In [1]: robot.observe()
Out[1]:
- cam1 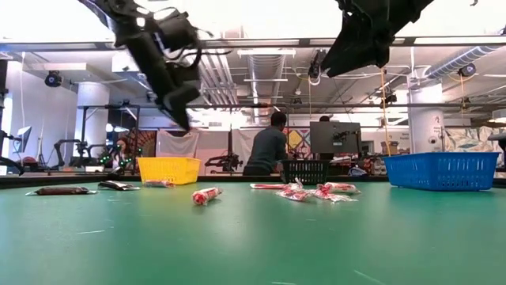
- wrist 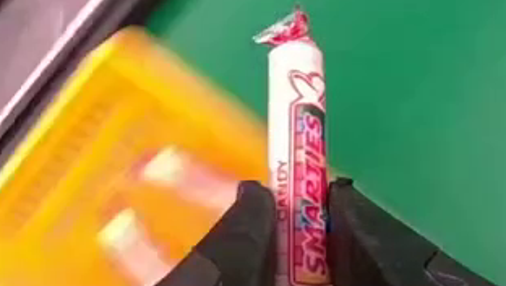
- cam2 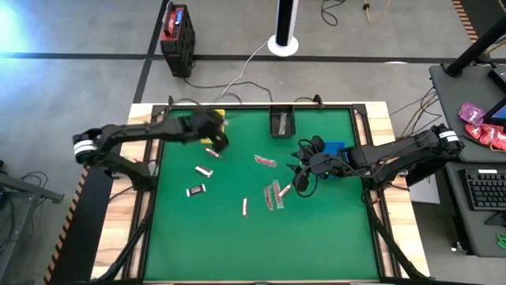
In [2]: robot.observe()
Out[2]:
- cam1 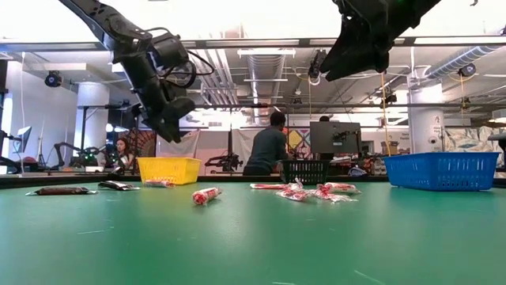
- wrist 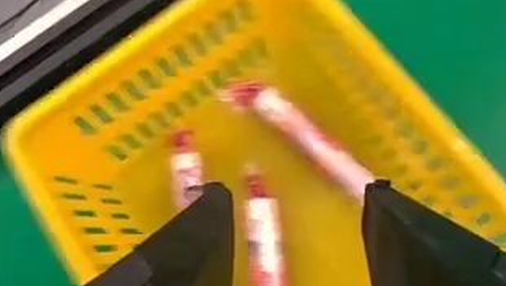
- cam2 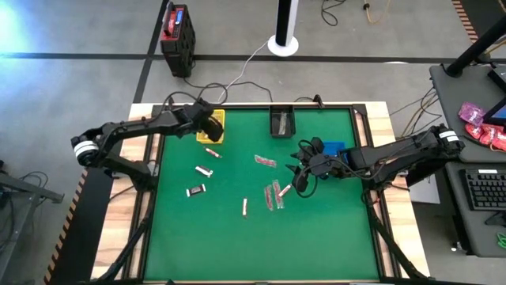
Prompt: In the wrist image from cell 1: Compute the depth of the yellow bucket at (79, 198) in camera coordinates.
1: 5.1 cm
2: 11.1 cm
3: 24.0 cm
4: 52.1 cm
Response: 3: 24.0 cm

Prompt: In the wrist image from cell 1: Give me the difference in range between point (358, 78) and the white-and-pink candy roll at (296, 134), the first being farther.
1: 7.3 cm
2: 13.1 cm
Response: 2: 13.1 cm

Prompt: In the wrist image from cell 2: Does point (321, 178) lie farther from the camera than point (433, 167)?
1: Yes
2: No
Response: 1: Yes

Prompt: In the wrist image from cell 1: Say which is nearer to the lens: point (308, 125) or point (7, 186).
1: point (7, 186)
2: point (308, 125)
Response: 2: point (308, 125)

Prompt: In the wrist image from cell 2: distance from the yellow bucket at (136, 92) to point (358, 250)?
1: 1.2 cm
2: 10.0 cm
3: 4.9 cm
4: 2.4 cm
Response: 2: 10.0 cm

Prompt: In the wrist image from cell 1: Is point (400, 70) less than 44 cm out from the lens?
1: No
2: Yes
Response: 2: Yes

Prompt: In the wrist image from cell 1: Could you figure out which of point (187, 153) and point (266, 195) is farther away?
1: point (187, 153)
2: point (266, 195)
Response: 1: point (187, 153)

